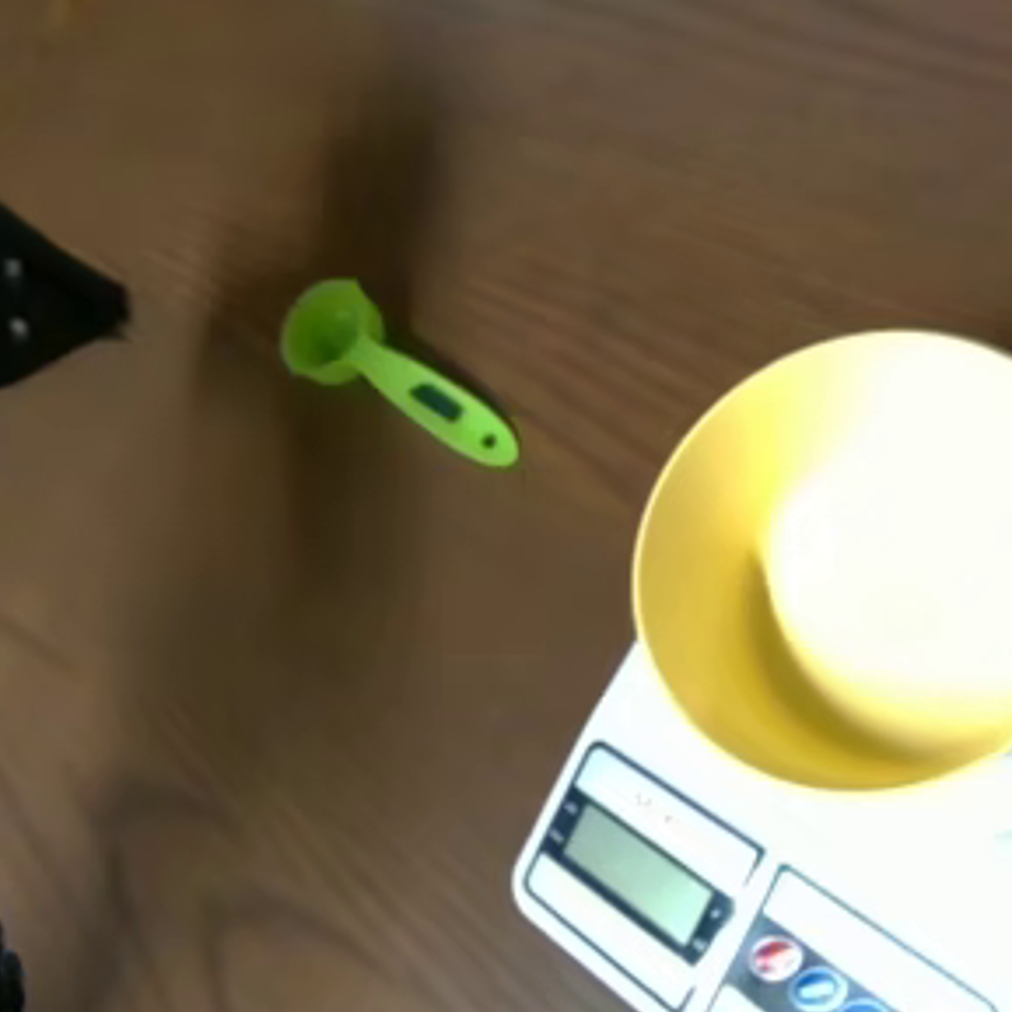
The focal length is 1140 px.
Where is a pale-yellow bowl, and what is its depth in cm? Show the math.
Position in the image: (877, 562)
Opposite edges: (878, 334), (878, 786)
Apparent size = 786 − 334 = 452 px
Actual size ≈ 11.4 cm
Depth = focal length × actual size / apparent size = 1140 × 11.4 / 452 = 28.8 cm
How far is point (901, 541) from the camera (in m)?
0.31
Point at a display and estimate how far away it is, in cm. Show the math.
Position in the image: (604, 852)
Opposite edges: (575, 828), (699, 919)
Apparent size = √((699 − 575)² + (919 − 828)²) = 154 px
Actual size ≈ 4.8 cm
Depth = focal length × actual size / apparent size = 1140 × 4.8 / 154 = 35.5 cm
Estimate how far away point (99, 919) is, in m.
0.48
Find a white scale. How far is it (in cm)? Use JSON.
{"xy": [838, 933], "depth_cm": 30.7}
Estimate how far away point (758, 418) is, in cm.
31.2
